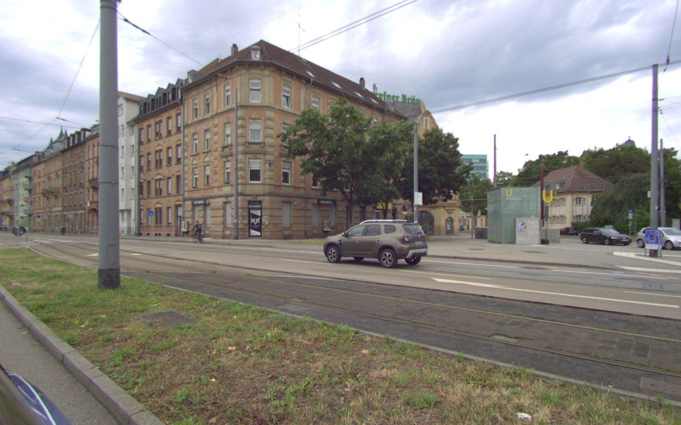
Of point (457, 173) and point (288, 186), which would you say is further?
point (457, 173)

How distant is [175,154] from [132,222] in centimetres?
1390

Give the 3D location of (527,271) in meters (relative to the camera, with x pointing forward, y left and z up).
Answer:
(12.40, -6.16, -1.89)

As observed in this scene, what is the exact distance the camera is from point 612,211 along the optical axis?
5748cm

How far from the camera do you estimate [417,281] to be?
387 inches

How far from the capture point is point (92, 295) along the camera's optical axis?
7412 mm

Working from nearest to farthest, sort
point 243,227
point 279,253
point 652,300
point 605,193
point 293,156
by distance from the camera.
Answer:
point 652,300 → point 279,253 → point 243,227 → point 293,156 → point 605,193

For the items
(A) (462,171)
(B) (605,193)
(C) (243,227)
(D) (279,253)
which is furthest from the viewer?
(B) (605,193)

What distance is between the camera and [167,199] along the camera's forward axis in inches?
1681

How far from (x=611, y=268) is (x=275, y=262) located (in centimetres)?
1257

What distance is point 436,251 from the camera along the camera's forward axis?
1246 cm

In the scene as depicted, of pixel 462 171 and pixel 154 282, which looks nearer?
pixel 154 282

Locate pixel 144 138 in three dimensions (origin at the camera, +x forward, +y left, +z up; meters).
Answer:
(46.97, 24.28, 8.86)

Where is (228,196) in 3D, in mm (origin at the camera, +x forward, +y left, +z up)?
(34235, 10158, 1440)

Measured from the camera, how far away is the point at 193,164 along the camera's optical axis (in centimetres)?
3906

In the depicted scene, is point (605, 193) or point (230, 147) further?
point (605, 193)

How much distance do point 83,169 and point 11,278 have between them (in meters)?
63.3

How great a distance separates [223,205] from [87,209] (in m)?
39.1

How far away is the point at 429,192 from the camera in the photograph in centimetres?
3819

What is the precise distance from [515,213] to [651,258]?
35.9ft

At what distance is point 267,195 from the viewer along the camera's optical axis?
33350mm

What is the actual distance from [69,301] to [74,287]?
2.19 meters

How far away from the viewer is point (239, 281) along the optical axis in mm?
10036
